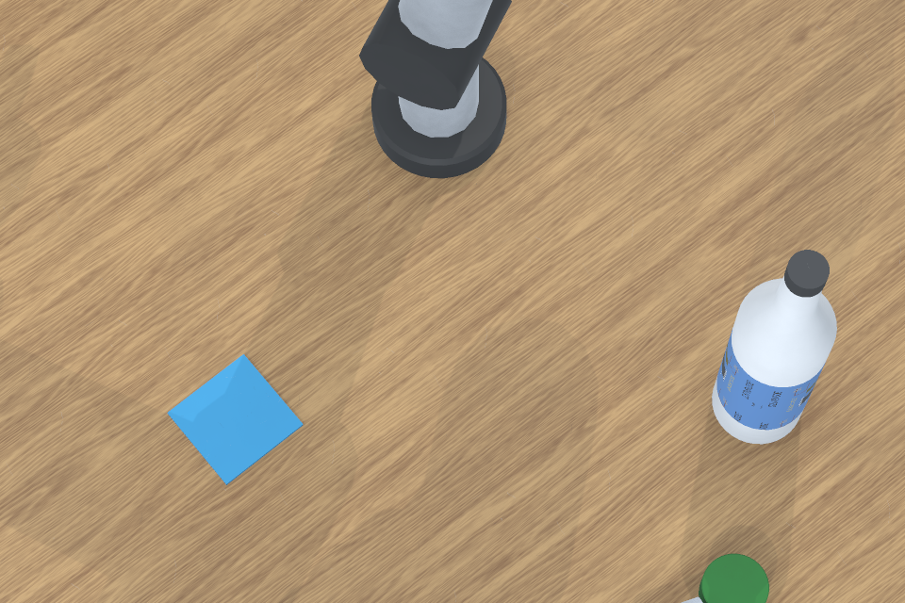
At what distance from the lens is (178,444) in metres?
1.784

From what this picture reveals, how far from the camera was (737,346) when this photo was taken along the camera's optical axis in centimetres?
162.7

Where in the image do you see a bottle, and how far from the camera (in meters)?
(776, 352), 1.591 meters

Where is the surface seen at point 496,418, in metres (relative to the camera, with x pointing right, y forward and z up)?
(0.037, 1.788, -0.099)

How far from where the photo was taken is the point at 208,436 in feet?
5.849

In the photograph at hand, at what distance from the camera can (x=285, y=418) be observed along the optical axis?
5.865 feet

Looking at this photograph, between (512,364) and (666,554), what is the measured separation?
207mm

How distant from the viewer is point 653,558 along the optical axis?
5.722 feet

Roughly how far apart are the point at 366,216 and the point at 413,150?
72mm

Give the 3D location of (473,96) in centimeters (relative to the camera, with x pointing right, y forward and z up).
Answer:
(1.8, 180.8, 17.4)

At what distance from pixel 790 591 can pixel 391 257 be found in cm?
44.0

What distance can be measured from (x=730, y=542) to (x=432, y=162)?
0.411m

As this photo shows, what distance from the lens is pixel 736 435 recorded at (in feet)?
5.819

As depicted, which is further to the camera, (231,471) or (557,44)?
(557,44)

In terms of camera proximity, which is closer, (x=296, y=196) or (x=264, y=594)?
(x=264, y=594)

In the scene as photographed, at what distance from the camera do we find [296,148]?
187.9 centimetres

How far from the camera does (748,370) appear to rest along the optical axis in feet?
5.360
